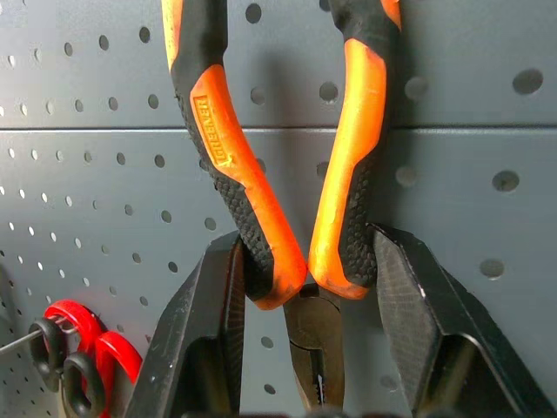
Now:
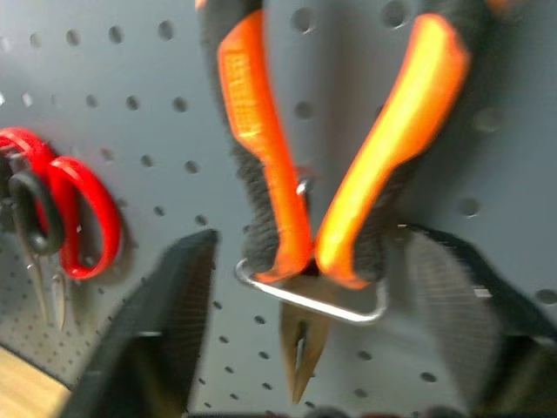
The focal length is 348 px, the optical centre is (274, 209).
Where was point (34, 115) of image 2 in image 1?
[88, 293]
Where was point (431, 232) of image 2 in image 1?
on the gripper
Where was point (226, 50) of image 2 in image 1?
moved
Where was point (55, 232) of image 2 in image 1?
[96, 403]
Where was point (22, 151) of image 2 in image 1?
[75, 325]
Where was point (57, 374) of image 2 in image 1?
out of view
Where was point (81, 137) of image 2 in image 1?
[127, 319]
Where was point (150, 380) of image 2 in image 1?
on the gripper
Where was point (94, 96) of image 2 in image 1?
[145, 295]
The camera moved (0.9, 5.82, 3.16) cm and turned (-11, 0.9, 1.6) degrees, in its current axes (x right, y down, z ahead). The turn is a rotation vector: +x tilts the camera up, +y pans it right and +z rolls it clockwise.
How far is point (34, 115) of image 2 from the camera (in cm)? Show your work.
Match in image 1: (88, 293)
Lens distortion: small
Without the rotation = (88, 293) rotated by (11, -0.9, -1.6) degrees = (88, 230)
Disparity in y = 230 − 115 = 115 px
Pixels from centre = 230 − 209 = 21 px
Depth = (focal length × move down − pixels from centre × move ahead) ÷ disparity = (348 × 5.82 − 21 × 3.16) ÷ 115 = (2025.36 − 66.36) ÷ 115 = 1959 ÷ 115 = 17.0 cm
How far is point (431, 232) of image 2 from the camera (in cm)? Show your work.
Match in image 1: it moves with the camera, so can't triangulate
Depth ≈ 9.9 cm
